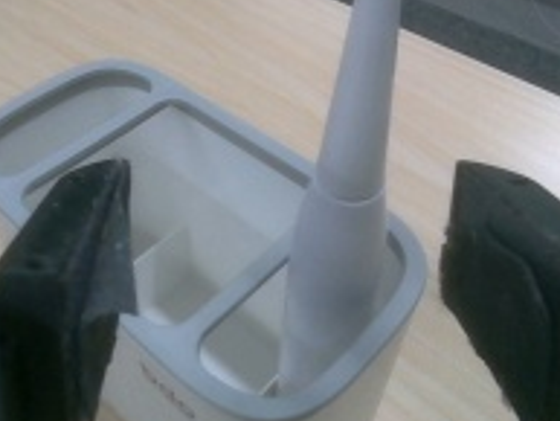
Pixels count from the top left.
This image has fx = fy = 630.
(1) Can you tell how much farther the camera is from the surface at (166, 396) than from the white toothbrush at (358, 105) (centimetres)?
Solution: 4.9cm
(2) The surface at (306, 419) or the surface at (454, 341): which one is nearer the camera?
Solution: The surface at (306, 419)
(3) So which is further, the surface at (454, 13) or the surface at (294, 251)?
Solution: The surface at (454, 13)
(4) camera to the surface at (398, 259) distance pls
(Unit: centimetres)
Solution: 17.9cm
(5) In this picture, how far from the camera is the surface at (401, 239) (centimetres)?
Solution: 17.9cm
